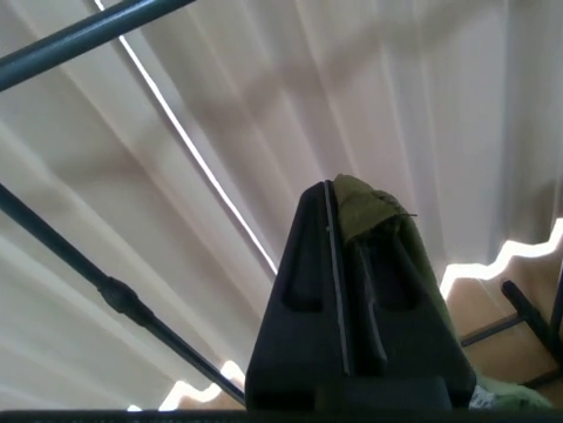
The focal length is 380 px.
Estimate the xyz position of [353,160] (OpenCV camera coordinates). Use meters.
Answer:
(0.157, -0.112, 0.828)

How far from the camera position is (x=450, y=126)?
812 millimetres

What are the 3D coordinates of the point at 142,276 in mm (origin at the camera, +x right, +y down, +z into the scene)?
(-324, 152, 912)

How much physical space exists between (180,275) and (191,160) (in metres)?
0.32

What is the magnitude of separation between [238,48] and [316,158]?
0.26 meters

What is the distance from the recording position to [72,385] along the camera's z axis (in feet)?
3.79

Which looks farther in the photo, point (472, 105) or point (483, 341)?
point (483, 341)

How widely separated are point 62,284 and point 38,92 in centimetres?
48.2

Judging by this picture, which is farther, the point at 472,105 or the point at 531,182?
the point at 531,182

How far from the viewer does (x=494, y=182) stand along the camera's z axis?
928mm

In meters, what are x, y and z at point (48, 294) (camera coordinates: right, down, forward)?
(-0.547, 0.195, 0.928)

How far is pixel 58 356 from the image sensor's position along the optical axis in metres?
1.06

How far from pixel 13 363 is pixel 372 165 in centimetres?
106.0

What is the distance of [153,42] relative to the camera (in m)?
0.59

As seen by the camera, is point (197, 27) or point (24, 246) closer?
point (197, 27)

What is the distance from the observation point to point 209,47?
628 millimetres

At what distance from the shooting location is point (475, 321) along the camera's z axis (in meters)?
1.09

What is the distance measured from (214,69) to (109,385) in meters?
1.02

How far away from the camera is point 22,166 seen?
675 mm

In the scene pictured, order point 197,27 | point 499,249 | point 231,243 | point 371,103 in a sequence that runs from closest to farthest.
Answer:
point 197,27, point 371,103, point 231,243, point 499,249

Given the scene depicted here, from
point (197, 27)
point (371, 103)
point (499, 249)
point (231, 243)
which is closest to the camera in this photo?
point (197, 27)

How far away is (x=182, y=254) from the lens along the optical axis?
0.90 meters

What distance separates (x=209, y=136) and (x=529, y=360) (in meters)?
0.99
